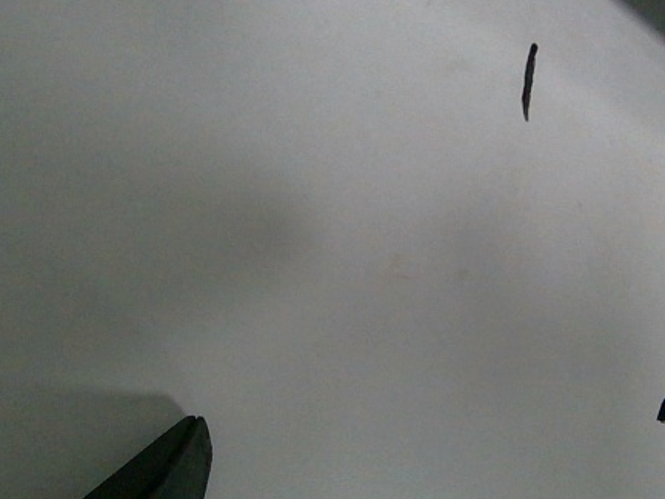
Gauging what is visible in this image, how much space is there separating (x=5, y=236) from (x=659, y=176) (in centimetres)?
18.9

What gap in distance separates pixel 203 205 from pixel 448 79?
0.069 metres

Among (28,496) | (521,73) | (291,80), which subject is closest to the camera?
(28,496)

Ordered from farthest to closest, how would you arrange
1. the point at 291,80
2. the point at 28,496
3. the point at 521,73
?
the point at 521,73, the point at 291,80, the point at 28,496

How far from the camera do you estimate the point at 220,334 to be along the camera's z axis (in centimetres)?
10.7

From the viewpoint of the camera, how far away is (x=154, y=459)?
85 millimetres

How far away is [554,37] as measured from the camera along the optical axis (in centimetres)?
16.9

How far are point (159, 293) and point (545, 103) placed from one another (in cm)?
11.5

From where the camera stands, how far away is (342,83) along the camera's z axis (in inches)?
4.98

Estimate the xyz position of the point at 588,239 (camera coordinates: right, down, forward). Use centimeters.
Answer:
(7.3, -0.3, 17.0)

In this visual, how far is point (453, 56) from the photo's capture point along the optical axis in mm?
146

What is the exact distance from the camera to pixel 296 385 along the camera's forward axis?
113 millimetres

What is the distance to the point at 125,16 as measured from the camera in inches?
4.13

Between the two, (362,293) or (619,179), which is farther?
(619,179)

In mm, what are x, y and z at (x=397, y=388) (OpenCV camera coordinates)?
(14, 29, 126)

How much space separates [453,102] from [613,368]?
0.091 meters

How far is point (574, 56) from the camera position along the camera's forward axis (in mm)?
174

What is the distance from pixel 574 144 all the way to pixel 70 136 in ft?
0.427

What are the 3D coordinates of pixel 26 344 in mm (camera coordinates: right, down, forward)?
(-44, 14, 92)

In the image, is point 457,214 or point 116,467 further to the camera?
point 457,214

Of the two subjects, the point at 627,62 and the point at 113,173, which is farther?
the point at 627,62

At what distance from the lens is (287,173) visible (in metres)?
0.117

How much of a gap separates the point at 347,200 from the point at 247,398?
43 millimetres
